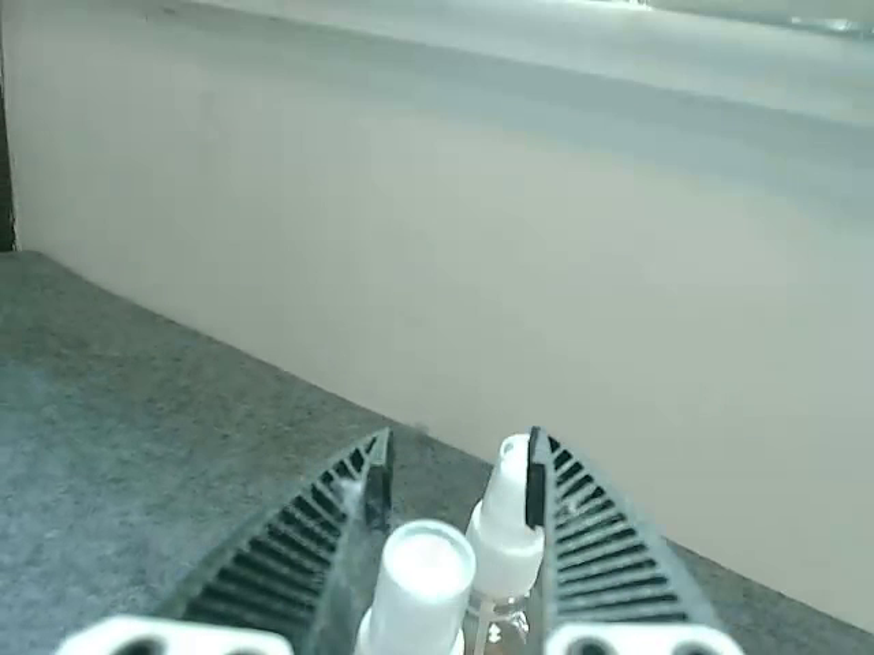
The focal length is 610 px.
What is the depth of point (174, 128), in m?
0.46
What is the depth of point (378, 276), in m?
0.41
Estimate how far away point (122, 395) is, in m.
0.40
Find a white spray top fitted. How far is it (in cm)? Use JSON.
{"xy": [508, 549], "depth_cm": 16.0}
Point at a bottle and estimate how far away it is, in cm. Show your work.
Location: (414, 614)
Edges: (377, 584), (467, 597)
Size in the image = sqrt((467 - 377)^2 + (597 - 584)^2) = 91 px
Physical size: about 1.7 cm
Depth = focal length * physical size / size in the image = 610 * 1.7 / 91 = 11.4 cm
